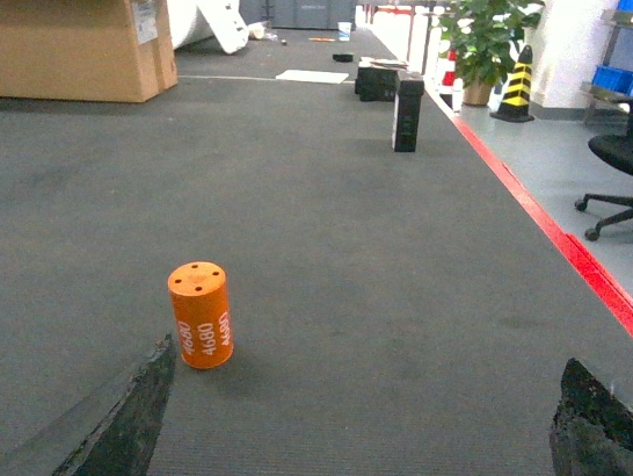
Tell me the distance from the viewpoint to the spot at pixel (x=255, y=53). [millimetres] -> 1950 millimetres
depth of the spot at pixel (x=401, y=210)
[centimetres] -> 67.1 centimetres
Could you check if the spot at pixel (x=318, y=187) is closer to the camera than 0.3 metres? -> no
